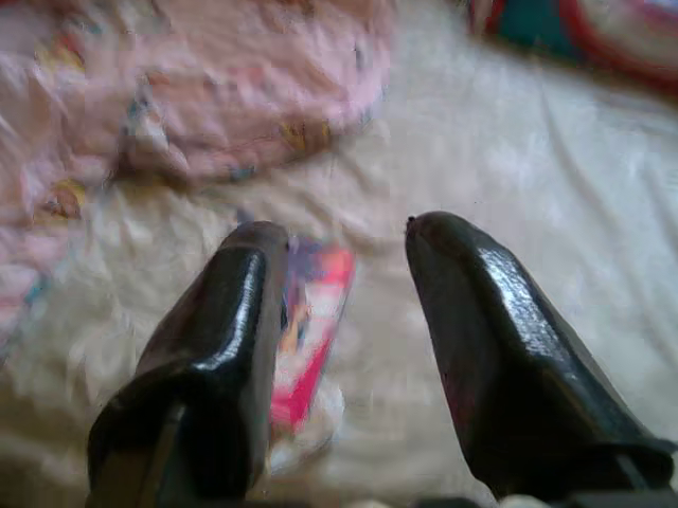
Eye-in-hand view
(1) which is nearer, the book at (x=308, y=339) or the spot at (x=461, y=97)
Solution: the book at (x=308, y=339)
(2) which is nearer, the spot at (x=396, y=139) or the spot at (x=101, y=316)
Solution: the spot at (x=101, y=316)
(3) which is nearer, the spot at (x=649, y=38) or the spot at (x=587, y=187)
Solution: the spot at (x=587, y=187)
